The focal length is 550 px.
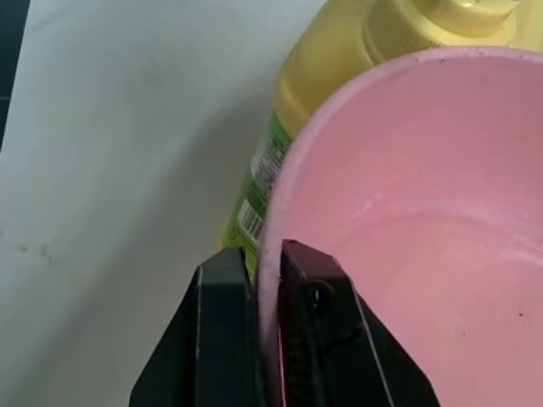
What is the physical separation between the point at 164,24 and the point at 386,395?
1.018 feet

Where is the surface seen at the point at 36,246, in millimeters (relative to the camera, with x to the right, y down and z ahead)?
(-112, 20, 253)

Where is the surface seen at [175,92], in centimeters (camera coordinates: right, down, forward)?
(-5.5, -6.4, 31.2)

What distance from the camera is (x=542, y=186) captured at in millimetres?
148

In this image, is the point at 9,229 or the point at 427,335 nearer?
the point at 427,335

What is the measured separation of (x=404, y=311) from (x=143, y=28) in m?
0.256

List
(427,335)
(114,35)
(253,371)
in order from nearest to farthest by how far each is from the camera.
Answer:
(253,371)
(427,335)
(114,35)

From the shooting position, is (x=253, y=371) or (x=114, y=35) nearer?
(x=253, y=371)

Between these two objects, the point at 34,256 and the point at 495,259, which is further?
the point at 34,256

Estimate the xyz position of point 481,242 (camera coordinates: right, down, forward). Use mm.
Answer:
(57, 11, 153)

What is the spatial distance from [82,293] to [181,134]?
0.102 m

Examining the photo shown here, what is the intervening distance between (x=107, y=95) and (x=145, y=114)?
24 millimetres

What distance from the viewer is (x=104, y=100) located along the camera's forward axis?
0.978 ft

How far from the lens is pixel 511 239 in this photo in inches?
6.12

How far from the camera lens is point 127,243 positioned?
10.41 inches

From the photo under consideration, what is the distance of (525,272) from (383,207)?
47 mm

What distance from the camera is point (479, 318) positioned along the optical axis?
14.6 cm

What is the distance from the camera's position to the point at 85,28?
0.317m

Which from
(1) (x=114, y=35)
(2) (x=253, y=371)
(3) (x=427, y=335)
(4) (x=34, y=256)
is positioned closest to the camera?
(2) (x=253, y=371)

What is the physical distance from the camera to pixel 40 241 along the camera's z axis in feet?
0.835

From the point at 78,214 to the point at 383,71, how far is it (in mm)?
197

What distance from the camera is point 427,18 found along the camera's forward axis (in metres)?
0.115

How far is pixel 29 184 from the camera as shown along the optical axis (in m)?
0.266
